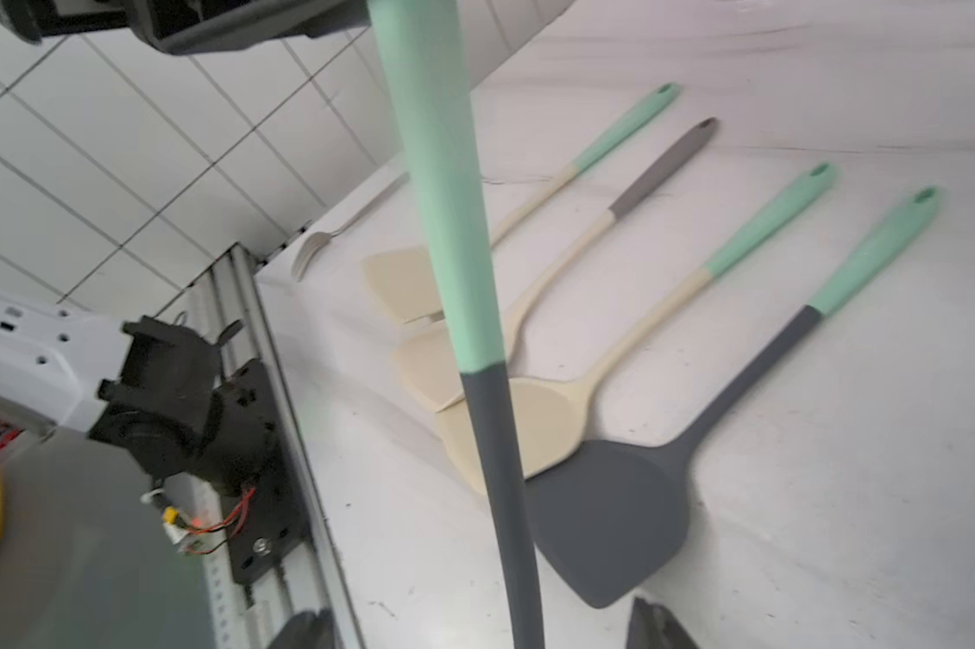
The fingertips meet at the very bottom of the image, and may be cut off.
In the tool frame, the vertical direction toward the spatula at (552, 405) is down.
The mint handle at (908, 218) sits 38.7 centimeters from the gripper's fingertips.
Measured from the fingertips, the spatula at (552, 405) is 30.4 centimeters away.
